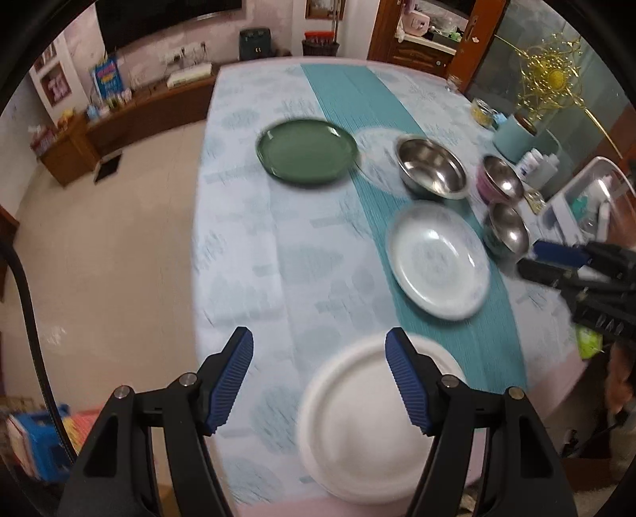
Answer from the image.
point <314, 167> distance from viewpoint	0.38 m
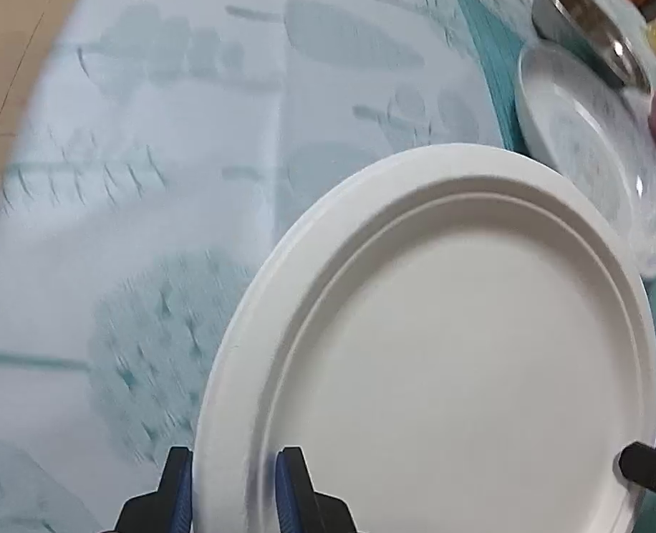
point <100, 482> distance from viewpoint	0.13 m
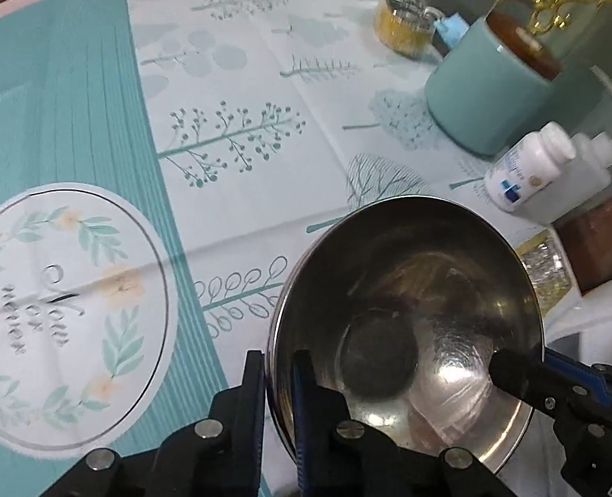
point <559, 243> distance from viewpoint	0.33 m
